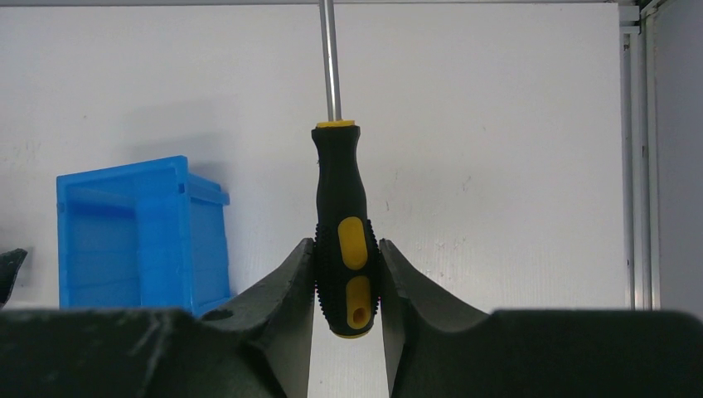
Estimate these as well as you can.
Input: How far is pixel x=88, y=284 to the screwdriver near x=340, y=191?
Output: 41.7 centimetres
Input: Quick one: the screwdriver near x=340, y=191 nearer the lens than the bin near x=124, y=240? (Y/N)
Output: Y
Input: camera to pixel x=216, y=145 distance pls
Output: 49.9 centimetres
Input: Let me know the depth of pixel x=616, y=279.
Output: 43.0 centimetres
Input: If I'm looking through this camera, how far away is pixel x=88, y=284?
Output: 40.4 centimetres
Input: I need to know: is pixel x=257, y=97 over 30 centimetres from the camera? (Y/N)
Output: Y
